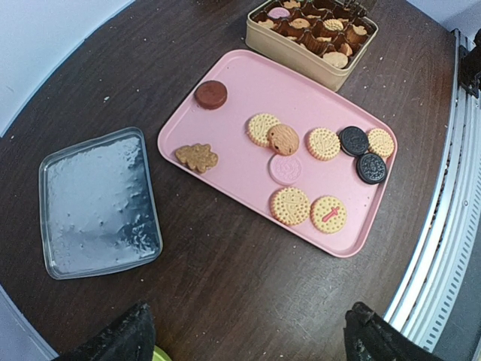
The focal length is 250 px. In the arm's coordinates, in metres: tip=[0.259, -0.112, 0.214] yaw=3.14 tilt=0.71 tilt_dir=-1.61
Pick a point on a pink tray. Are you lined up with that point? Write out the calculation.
Pink tray: at (261, 86)
Going straight down, the gripper lands at: (243, 281)
Offset right in the picture ≈ 0.023 m
Offset up in the picture ≈ 0.275 m
Picture right, in the arm's axes = (cos(yaw), sin(yaw)) = (cos(3.14), sin(3.14)) = (-1.000, 0.002)
Picture up, in the arm's axes = (-sin(yaw), cos(yaw)) = (-0.002, -1.000)
Move = offset right × picture right + offset up × picture up = 0.023 × (-1.000, 0.002) + 0.275 × (-0.002, -1.000) = (-0.024, -0.275) m
Goal = tip + move = (0.259, -0.112) + (-0.024, -0.275) = (0.235, -0.387) m
Length of the move = √((-0.024)² + (-0.275)²) = 0.276 m
Lined up (within 0.02 m)? 0.276 ≥ 0.02, so no
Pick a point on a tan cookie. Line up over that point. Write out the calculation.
Tan cookie: at (198, 157)
Going straight down, the gripper lands at: (243, 281)
Offset right in the picture ≈ -0.060 m
Offset up in the picture ≈ 0.151 m
Picture right, in the arm's axes = (cos(yaw), sin(yaw)) = (cos(3.14), sin(3.14)) = (-1.000, 0.002)
Picture up, in the arm's axes = (-sin(yaw), cos(yaw)) = (-0.002, -1.000)
Move = offset right × picture right + offset up × picture up = -0.060 × (-1.000, 0.002) + 0.151 × (-0.002, -1.000) = (0.060, -0.151) m
Goal = tip + move = (0.259, -0.112) + (0.060, -0.151) = (0.319, -0.263) m
Length of the move = √(0.060² + (-0.151)²) = 0.162 m
Lined up to begin with (within 0.02 m)? 0.162 ≥ 0.02, so no
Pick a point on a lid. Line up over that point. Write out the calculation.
Lid: at (99, 223)
Going straight down, the gripper lands at: (243, 281)
Offset right in the picture ≈ -0.192 m
Offset up in the picture ≈ 0.063 m
Picture right, in the arm's axes = (cos(yaw), sin(yaw)) = (cos(3.14), sin(3.14)) = (-1.000, 0.002)
Picture up, in the arm's axes = (-sin(yaw), cos(yaw)) = (-0.002, -1.000)
Move = offset right × picture right + offset up × picture up = -0.192 × (-1.000, 0.002) + 0.063 × (-0.002, -1.000) = (0.192, -0.063) m
Goal = tip + move = (0.259, -0.112) + (0.192, -0.063) = (0.451, -0.175) m
Length of the move = √(0.192² + (-0.063)²) = 0.202 m
Lined up to begin with (within 0.02 m)? 0.202 ≥ 0.02, so no
